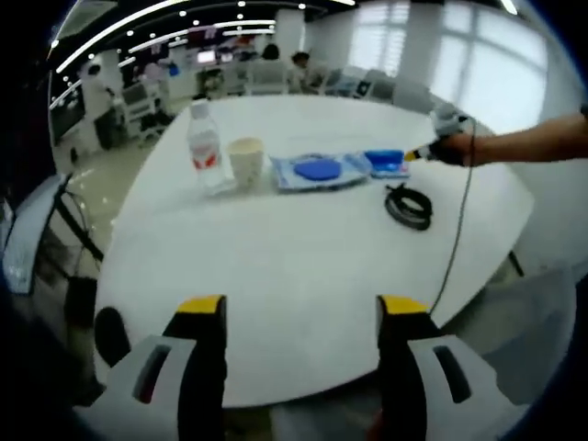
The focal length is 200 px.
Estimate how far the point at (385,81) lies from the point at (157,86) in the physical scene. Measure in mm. about 3406 mm
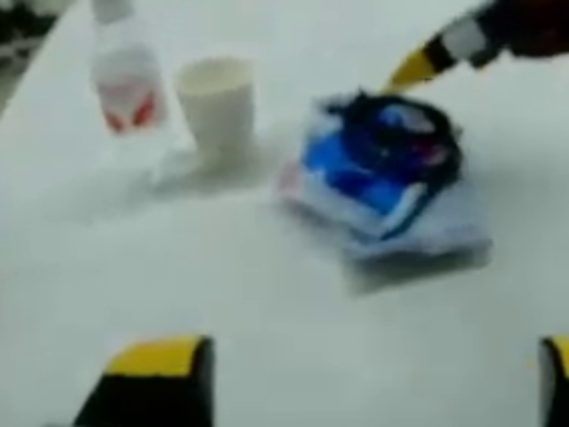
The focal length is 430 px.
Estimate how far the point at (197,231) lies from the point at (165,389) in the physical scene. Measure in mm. about 249 mm
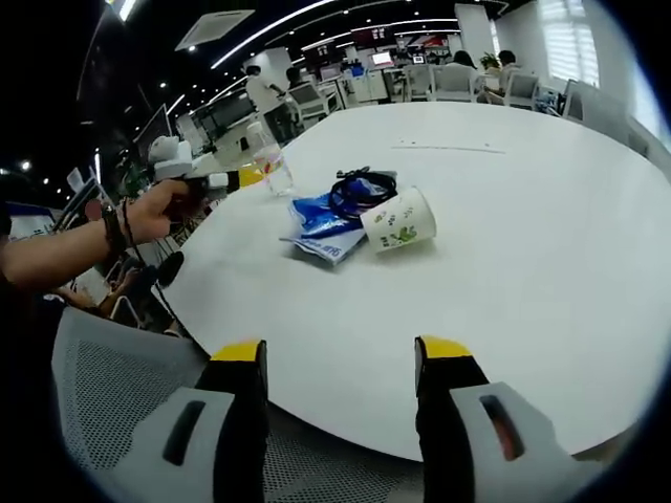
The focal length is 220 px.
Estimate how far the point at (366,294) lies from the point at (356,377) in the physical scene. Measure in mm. about 95 mm
